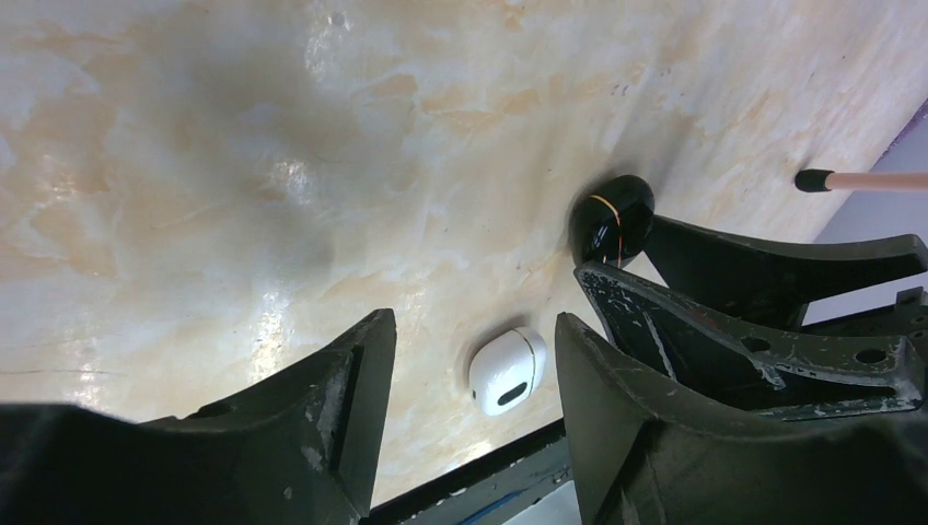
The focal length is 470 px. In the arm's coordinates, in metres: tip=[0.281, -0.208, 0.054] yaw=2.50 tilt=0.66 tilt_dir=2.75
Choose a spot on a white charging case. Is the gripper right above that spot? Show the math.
White charging case: pixel (507, 365)
Spot straight below the gripper: (404, 255)
Gap right in the image ≈ 0.040 m
Gap up in the image ≈ -0.081 m
Image right, in the arm's axes = (cos(yaw), sin(yaw)) = (cos(2.50), sin(2.50)) = (-0.801, 0.598)
Image up, in the arm's axes = (-sin(yaw), cos(yaw)) = (-0.598, -0.801)
Move = gap right * image right + gap up * image up = 0.040 * (-0.801, 0.598) + (-0.081) * (-0.598, -0.801) = (0.016, 0.089) m
New position = tip + move = (0.281, -0.208) + (0.016, 0.089) = (0.297, -0.119) m
Length of the move = sqrt(0.016^2 + 0.089^2) = 0.090 m
Lined up (within 0.02 m)? 0.090 >= 0.02, so no
